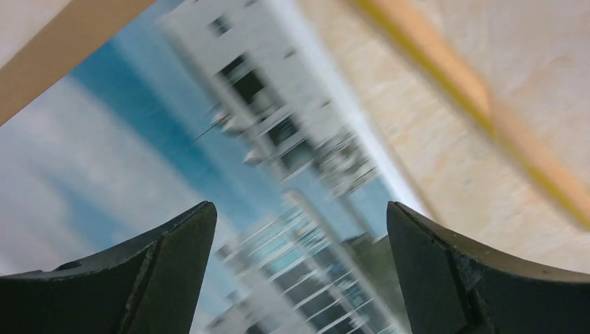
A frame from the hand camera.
**Question:** In the left-right direction, how far is the yellow bar at (406,29) from the fingers in cm? Just the number. Positive means left.
**Answer:** -7.4

**Question:** tcp to the yellow bar at (406,29) along the approach axis, how far
Measure in cm. Just the number.
**Answer:** 12.5

